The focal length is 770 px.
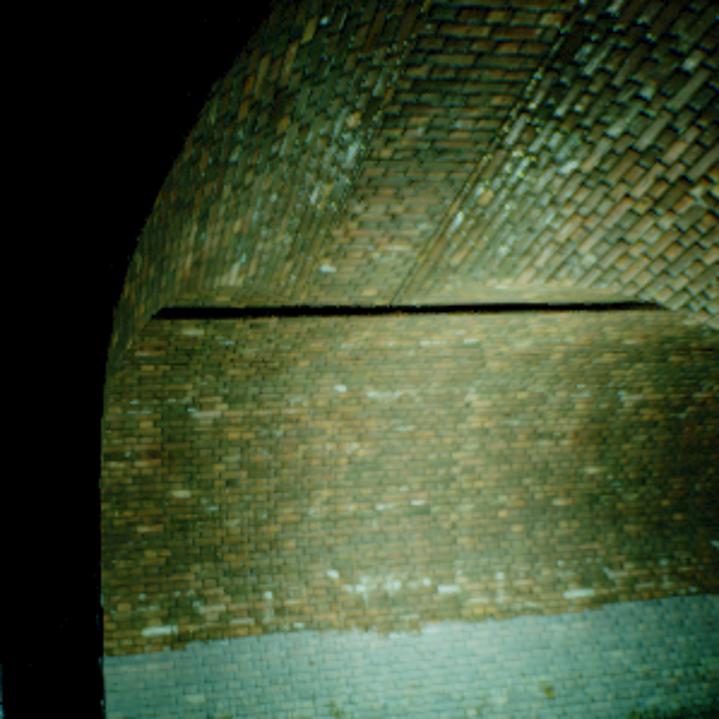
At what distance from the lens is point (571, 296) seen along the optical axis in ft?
25.2

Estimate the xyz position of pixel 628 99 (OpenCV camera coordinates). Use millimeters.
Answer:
(1543, -1488, 5237)

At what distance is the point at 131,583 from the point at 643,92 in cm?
623

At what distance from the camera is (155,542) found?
798 cm

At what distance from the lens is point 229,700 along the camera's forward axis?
7.60 m

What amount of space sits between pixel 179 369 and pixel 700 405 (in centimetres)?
635

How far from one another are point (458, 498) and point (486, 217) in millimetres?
4051

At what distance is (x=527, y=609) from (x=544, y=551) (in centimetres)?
75

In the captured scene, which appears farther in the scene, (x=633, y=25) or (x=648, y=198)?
(x=648, y=198)

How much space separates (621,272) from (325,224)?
86.4 inches

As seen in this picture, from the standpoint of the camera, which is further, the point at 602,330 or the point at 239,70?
the point at 602,330

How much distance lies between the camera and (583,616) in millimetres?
9311

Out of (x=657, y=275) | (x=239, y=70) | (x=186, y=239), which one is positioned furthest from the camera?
(x=657, y=275)

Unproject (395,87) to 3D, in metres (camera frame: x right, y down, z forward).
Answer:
(0.16, -1.56, 4.97)

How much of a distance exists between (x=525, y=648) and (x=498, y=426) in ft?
8.45

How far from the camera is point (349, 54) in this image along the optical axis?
4533 mm

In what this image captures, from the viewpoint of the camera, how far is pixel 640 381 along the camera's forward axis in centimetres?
951

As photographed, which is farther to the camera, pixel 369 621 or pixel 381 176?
pixel 369 621

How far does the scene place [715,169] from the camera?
5363 mm

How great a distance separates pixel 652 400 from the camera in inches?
384

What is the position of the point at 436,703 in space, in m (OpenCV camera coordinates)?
(0.84, 3.82, 8.28)

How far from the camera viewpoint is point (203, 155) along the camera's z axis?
13.5 feet

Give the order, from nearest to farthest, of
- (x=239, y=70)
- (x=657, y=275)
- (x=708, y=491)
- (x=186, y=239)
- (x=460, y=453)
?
(x=239, y=70)
(x=186, y=239)
(x=657, y=275)
(x=460, y=453)
(x=708, y=491)
